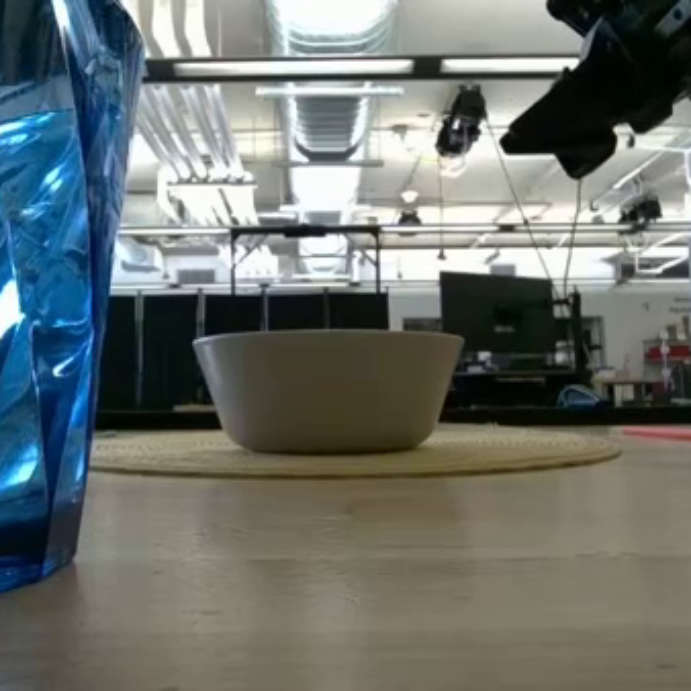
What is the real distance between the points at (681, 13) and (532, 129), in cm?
9.1
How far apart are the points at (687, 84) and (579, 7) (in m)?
0.089
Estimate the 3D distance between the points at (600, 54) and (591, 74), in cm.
1.1
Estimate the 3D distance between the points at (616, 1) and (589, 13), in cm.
2.2
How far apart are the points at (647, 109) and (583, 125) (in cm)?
3.4
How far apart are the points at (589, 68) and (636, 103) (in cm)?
3.4
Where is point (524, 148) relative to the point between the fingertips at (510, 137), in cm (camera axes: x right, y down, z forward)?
1.1, 0.4, 0.8
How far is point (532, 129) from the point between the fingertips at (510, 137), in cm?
1.6
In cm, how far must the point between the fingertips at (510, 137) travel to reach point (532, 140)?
1.9
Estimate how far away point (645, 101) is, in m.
0.376
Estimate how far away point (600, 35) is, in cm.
38.2
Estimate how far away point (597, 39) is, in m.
0.383
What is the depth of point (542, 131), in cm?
39.0
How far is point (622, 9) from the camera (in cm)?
40.8
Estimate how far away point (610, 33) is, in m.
0.377
